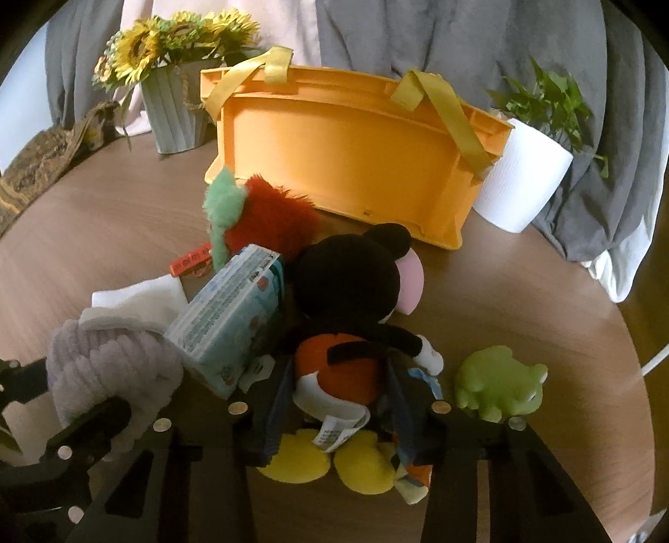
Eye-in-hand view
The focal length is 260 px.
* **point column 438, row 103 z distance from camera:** 14.5 centimeters.
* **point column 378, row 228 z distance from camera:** 17.6 centimeters.
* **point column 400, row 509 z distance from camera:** 9.2 centimeters.
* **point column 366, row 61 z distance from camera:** 34.5 centimeters.
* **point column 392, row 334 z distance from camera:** 12.2 centimeters.
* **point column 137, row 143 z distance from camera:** 42.5 centimeters.
